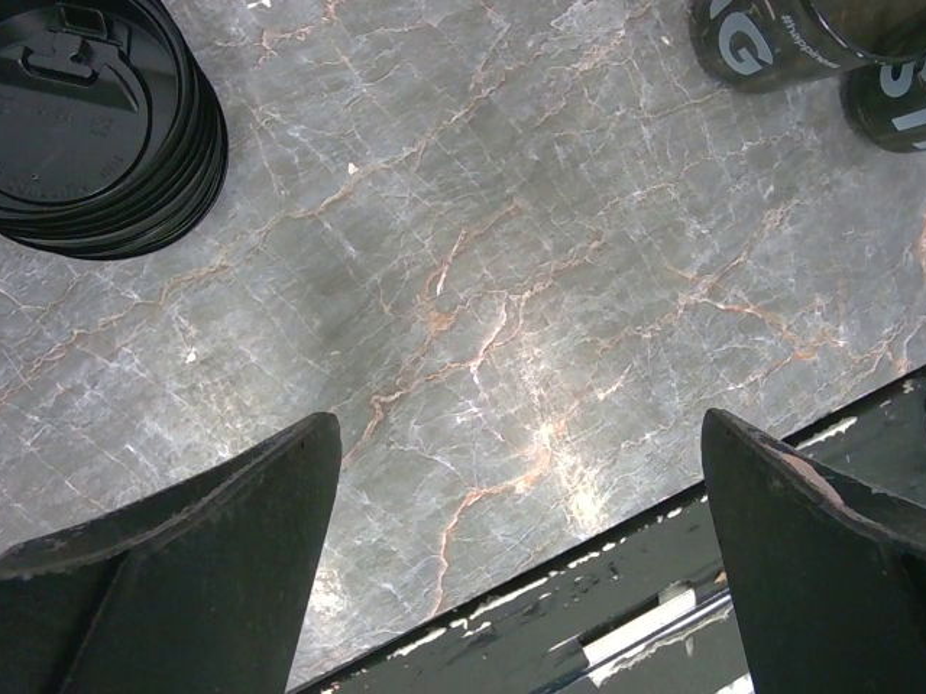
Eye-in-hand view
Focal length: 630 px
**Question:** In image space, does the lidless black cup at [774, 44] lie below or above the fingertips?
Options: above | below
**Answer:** above

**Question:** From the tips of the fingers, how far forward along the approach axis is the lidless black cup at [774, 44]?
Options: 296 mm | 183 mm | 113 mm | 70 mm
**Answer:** 183 mm

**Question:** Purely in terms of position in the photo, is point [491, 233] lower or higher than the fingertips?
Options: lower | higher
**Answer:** higher

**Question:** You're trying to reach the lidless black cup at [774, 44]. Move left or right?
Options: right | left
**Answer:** right

